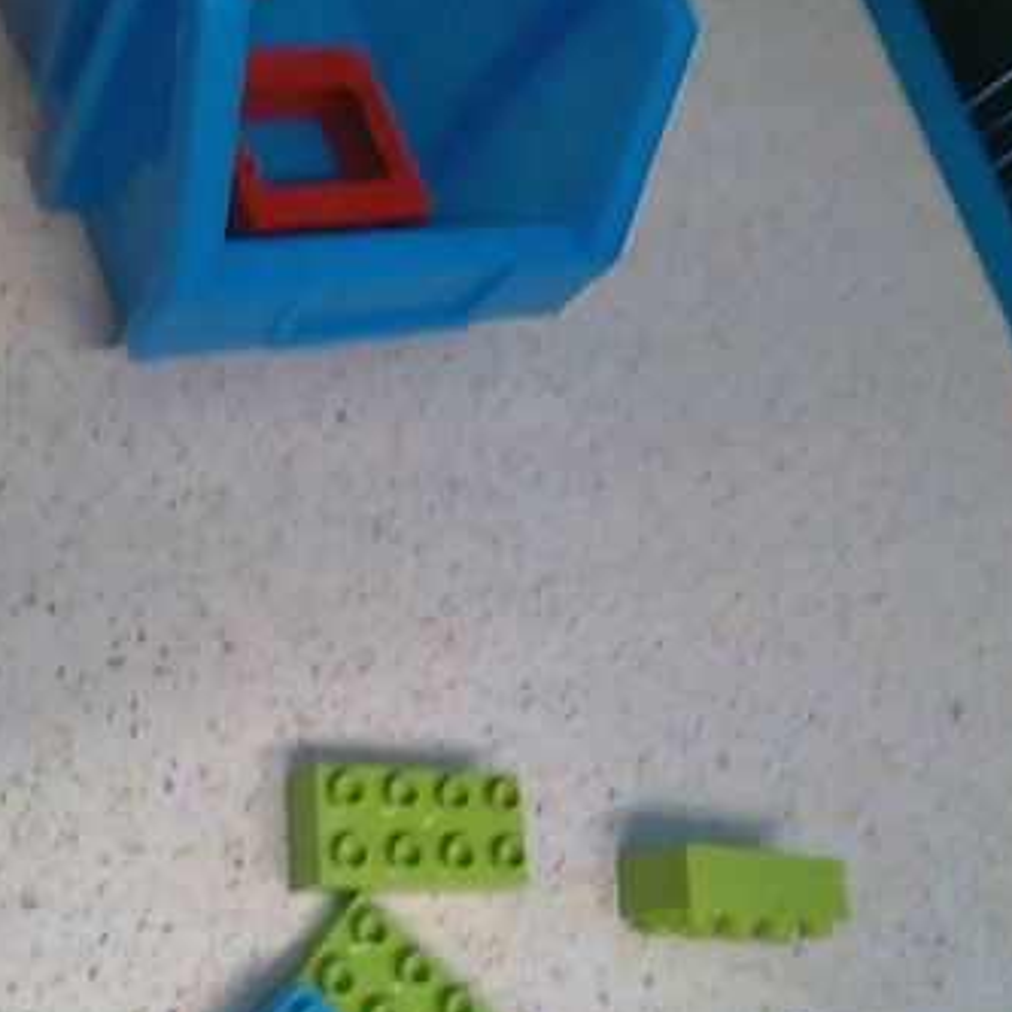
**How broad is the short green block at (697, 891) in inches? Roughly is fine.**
~1in

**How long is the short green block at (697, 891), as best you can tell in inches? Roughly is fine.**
~3in

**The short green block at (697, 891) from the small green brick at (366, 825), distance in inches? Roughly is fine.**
~4in

